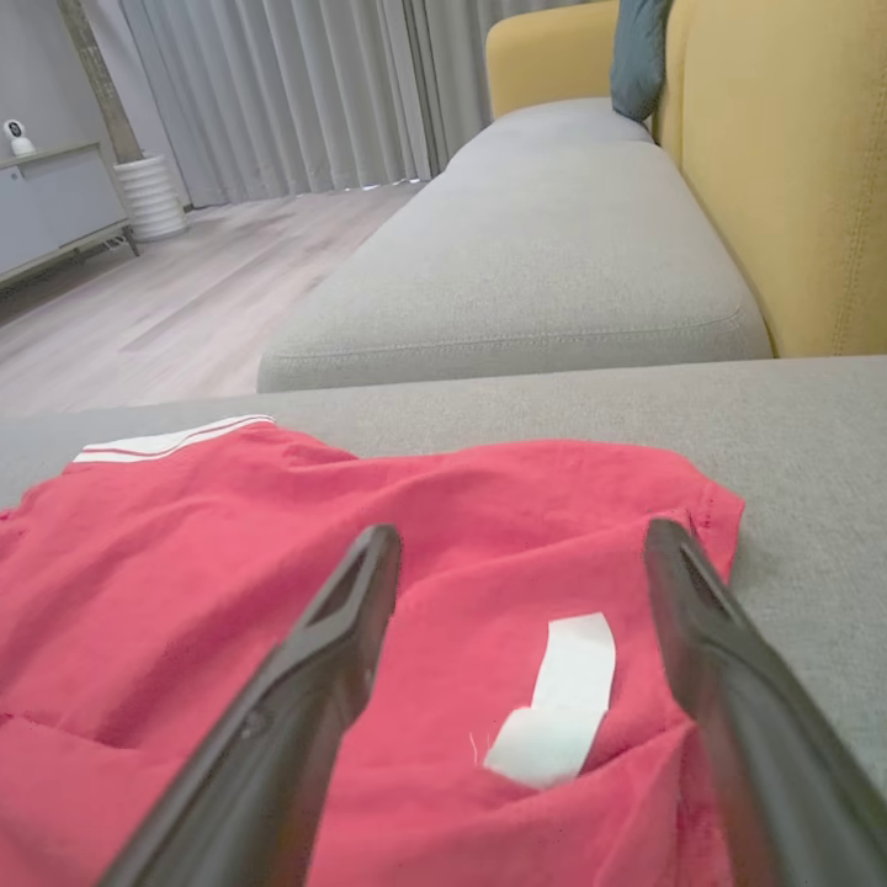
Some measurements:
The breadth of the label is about 24 millimetres.
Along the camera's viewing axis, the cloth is 284 millimetres out.
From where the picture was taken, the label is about 193 millimetres away.
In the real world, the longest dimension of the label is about 61 millimetres.
